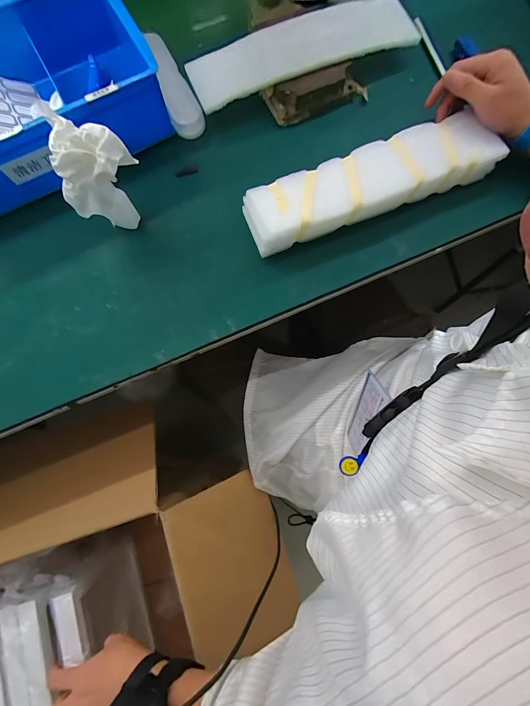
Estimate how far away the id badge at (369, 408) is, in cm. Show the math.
Opposite edges: (380, 381), (354, 454)
Actual span ≈ 9.2 cm
Apparent span = sqrt((380 - 354)^2 + (454 - 381)^2) = 77 px
Focal length ≈ 300 px
Depth = focal length * actual span / apparent span = 300 * 9.2 / 77 = 35.8 cm
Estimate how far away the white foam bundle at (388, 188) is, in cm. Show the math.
Opposite edges: (247, 225), (496, 136)
Actual span ≈ 34.1 cm
Apparent span = sqrt((496 - 247)^2 + (225 - 136)^2) = 264 px
Depth = focal length * actual span / apparent span = 300 * 34.1 / 264 = 38.8 cm
